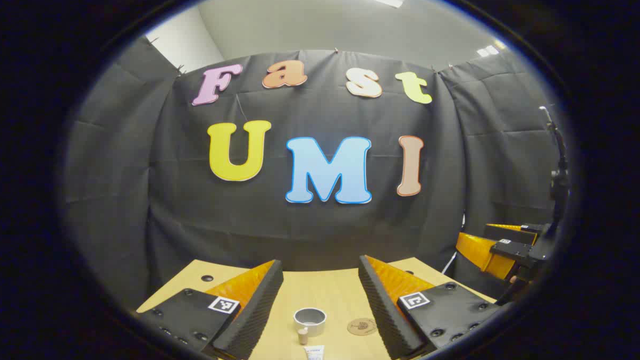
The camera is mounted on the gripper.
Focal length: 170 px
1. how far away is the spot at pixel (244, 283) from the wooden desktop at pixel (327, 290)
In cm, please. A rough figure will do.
Looks like 60 cm.
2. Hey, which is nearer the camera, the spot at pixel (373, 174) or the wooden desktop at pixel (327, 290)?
The wooden desktop at pixel (327, 290) sits closer.
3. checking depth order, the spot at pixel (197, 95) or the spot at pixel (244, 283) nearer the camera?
The spot at pixel (244, 283) is nearer.
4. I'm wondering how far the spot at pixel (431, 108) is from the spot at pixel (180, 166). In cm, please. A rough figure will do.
Just about 155 cm.
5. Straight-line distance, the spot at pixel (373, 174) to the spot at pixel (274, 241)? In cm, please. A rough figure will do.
About 60 cm apart.
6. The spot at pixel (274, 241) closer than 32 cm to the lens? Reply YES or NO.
NO
